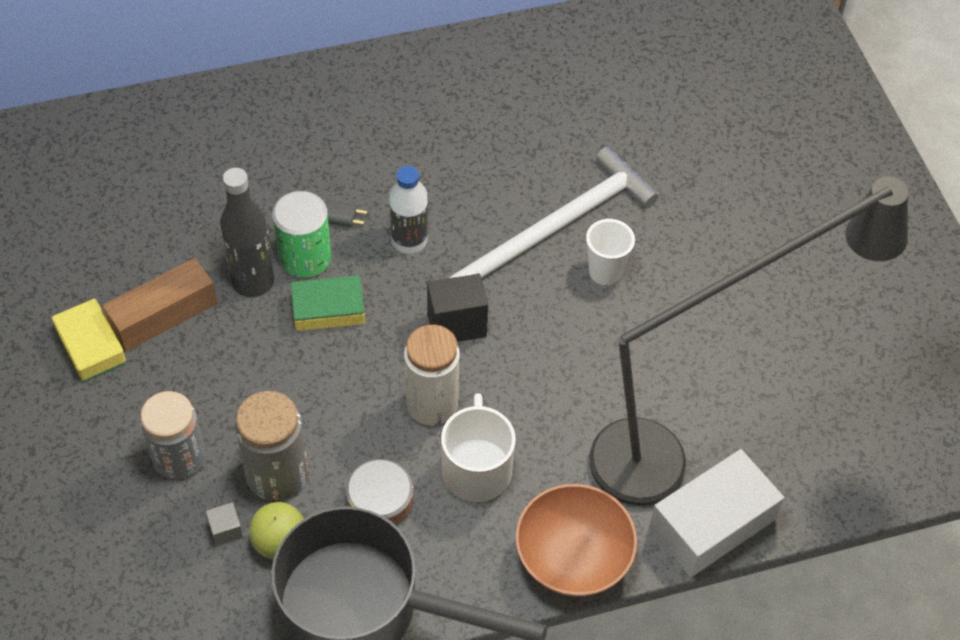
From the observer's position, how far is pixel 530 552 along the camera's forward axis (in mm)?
1941

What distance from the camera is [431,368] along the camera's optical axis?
1.935m

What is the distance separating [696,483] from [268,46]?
3.189 ft

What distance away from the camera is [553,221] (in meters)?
2.217

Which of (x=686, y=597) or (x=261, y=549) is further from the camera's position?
(x=686, y=597)

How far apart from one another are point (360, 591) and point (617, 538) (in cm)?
32.9

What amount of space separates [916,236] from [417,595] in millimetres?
938

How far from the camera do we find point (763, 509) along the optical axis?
193.0cm

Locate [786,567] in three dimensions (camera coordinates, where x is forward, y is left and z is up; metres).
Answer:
(2.943, -0.582, -0.470)

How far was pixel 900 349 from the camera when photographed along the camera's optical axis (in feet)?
7.023

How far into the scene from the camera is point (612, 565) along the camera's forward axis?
1.938 meters

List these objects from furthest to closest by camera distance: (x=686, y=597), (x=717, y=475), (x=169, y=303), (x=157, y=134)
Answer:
(x=686, y=597), (x=157, y=134), (x=169, y=303), (x=717, y=475)

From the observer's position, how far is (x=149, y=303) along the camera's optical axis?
2.089m

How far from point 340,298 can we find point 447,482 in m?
0.311

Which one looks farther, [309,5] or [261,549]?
[309,5]

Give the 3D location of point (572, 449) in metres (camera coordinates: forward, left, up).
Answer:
(2.042, -0.122, -0.171)

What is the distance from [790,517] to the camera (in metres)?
1.995

